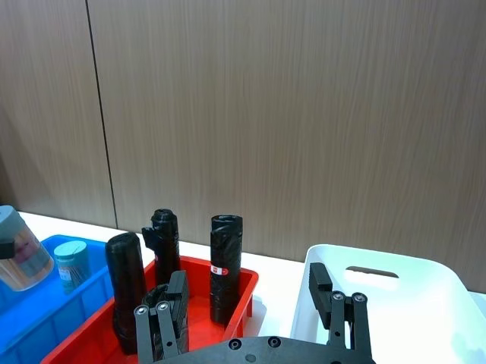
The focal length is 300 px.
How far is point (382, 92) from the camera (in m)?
0.486
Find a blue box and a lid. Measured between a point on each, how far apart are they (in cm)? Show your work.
Blue box: pixel (46, 321), depth ~ 36.6 cm
Lid: pixel (68, 250), depth ~ 48.5 cm
Gap in the image plane ~ 7.4 cm
Depth gap = 48.5 - 36.6 = 11.9 cm
Distance = sqrt(gap in the image plane**2 + depth gap**2) = sqrt(7.4**2 + 11.9**2) = 14.0 cm
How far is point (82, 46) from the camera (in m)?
0.617
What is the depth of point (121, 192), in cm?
70.4
